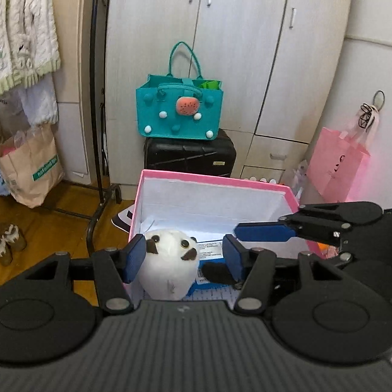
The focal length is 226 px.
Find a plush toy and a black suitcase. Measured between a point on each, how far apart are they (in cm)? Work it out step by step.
Plush toy: at (169, 265), depth ≈ 21.5 cm
Black suitcase: at (190, 155), depth ≈ 83.3 cm
Gap in the image plane ≈ 20.0 cm
Depth gap = 83.3 - 21.5 = 61.8 cm
Total distance = √(gap in the image plane² + depth gap²) = √(20.0² + 61.8²) = 65.0 cm
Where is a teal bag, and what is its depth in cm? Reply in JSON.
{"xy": [179, 113], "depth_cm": 73.3}
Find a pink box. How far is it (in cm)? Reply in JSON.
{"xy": [214, 179], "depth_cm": 28.4}
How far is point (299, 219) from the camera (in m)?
0.17
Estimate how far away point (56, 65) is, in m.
0.76
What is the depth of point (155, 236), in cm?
22.9
